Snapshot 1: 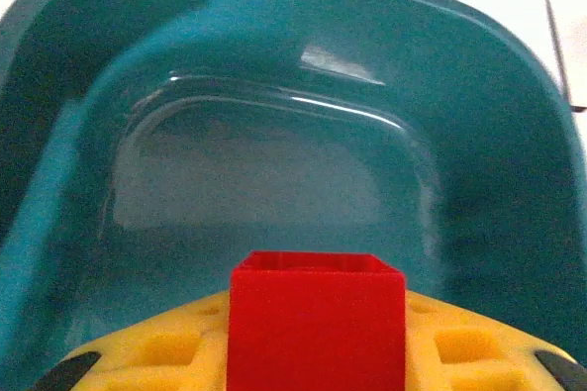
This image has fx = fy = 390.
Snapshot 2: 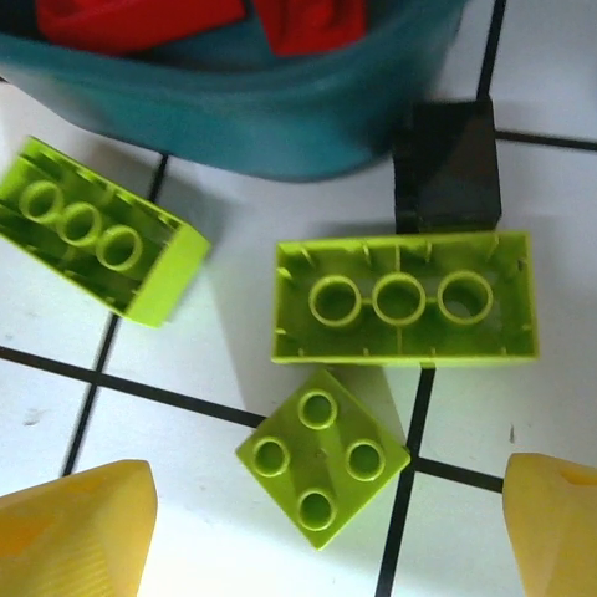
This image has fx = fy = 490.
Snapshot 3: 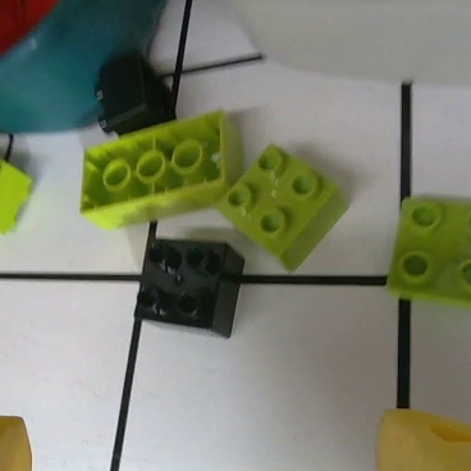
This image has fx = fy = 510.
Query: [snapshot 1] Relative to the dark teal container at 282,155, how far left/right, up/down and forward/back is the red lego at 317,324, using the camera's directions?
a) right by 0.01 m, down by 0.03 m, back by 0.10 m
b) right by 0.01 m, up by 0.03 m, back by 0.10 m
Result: a
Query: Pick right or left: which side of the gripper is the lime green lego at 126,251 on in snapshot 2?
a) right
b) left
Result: b
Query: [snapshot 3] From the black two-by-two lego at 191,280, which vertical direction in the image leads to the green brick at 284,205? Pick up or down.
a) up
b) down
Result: a
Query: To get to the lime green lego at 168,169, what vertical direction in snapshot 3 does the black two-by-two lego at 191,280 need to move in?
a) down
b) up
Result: b
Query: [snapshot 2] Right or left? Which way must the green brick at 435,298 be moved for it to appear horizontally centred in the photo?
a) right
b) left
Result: b
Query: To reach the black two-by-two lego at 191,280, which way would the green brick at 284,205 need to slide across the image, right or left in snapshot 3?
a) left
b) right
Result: a
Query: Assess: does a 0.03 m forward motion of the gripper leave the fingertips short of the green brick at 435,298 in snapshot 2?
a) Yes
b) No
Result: a
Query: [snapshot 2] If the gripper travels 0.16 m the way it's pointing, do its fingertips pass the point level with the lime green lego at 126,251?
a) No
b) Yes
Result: b
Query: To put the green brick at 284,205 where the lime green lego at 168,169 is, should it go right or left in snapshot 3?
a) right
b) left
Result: b
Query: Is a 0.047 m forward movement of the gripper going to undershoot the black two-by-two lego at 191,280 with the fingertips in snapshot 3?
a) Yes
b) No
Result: a
